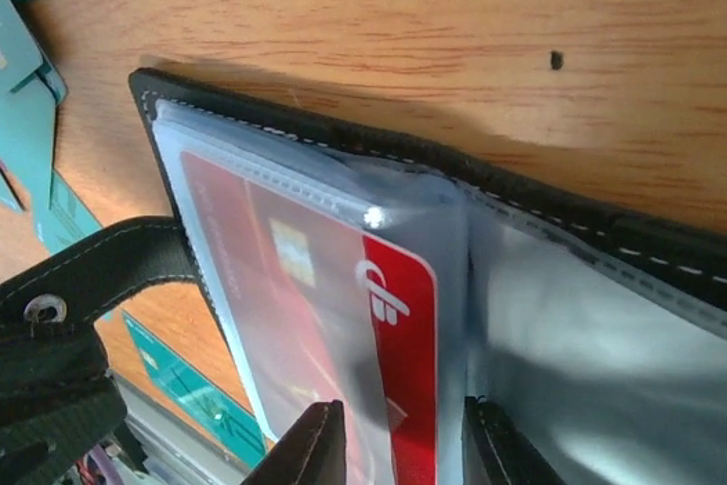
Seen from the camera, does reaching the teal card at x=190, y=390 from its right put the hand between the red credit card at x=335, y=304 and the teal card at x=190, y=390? yes
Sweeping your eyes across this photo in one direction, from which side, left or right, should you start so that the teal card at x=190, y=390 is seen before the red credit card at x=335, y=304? left
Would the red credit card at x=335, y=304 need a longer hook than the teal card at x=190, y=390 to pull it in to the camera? no
